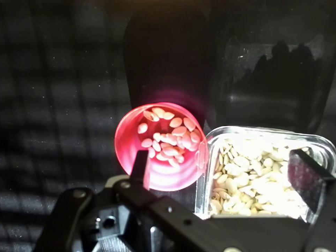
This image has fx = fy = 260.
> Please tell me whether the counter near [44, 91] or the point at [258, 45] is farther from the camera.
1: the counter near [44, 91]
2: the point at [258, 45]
1
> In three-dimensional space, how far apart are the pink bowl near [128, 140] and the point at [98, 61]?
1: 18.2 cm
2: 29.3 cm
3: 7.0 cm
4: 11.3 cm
4
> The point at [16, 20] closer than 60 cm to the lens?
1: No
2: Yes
2
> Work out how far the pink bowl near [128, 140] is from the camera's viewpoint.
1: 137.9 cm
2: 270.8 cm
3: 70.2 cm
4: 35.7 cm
4
